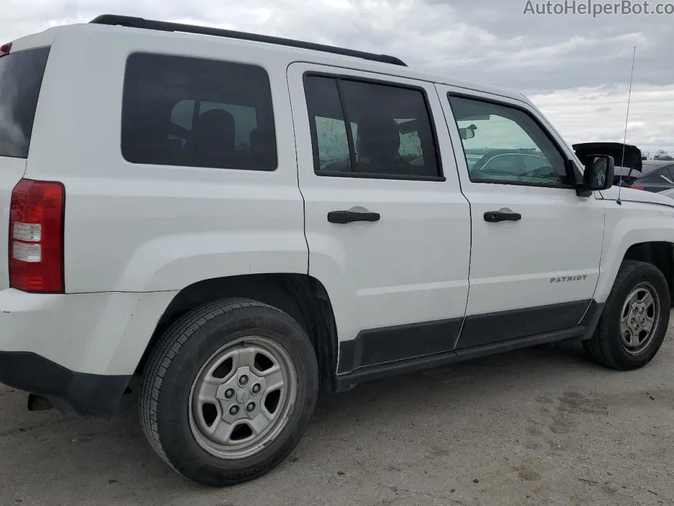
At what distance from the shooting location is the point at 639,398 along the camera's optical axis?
4.27 m

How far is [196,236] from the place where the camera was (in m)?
2.67

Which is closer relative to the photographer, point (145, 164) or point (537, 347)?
point (145, 164)

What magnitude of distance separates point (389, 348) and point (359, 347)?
202 mm

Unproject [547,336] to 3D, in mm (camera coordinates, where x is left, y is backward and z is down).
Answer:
(-1337, -4250, 531)

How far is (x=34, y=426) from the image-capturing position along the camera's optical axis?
3.44 meters

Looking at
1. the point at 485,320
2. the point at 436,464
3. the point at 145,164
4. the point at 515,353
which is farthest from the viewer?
the point at 515,353

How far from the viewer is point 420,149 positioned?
3548 millimetres

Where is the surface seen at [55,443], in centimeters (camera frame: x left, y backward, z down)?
(141, -326, 95)

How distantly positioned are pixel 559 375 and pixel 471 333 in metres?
1.27

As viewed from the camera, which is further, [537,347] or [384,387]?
[537,347]

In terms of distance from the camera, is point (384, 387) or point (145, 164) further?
point (384, 387)

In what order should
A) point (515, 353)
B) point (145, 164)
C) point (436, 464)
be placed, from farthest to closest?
point (515, 353) → point (436, 464) → point (145, 164)

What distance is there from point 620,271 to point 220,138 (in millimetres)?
3138

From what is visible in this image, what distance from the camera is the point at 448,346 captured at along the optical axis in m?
3.70

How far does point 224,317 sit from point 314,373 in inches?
22.6

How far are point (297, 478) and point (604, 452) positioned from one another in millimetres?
1582

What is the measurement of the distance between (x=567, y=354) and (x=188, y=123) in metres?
3.70

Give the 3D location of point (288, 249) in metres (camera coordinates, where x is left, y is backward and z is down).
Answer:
(0.21, -2.91, -0.02)

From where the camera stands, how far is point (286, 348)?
297 centimetres

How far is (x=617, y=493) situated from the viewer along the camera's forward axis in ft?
9.74

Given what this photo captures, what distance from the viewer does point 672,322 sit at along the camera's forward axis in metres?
6.51

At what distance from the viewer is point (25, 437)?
3316 millimetres
